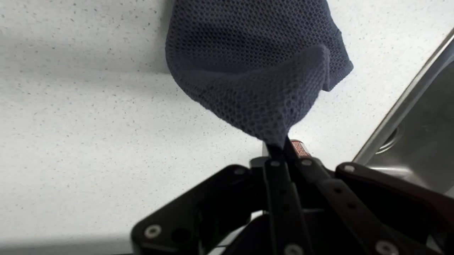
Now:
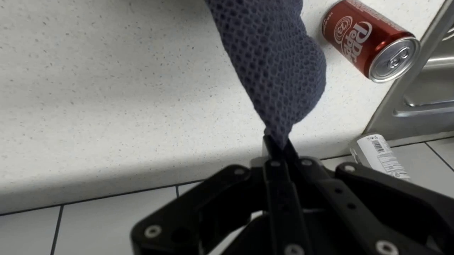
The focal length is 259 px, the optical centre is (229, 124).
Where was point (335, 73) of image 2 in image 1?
hidden
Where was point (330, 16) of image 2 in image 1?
hidden
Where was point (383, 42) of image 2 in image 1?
hidden
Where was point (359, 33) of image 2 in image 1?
hidden
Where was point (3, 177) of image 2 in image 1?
out of view
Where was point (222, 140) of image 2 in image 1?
hidden
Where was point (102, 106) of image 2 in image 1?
[92, 190]
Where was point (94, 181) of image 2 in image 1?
[64, 245]
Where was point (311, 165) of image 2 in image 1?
on the gripper
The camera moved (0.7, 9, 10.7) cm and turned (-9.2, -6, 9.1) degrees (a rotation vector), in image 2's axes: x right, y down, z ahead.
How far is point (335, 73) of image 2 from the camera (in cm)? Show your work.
In image 1: hidden, so can't triangulate
Depth ≈ 40.2 cm
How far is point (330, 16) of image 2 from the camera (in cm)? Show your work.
In image 1: hidden, so can't triangulate
Depth ≈ 31.6 cm
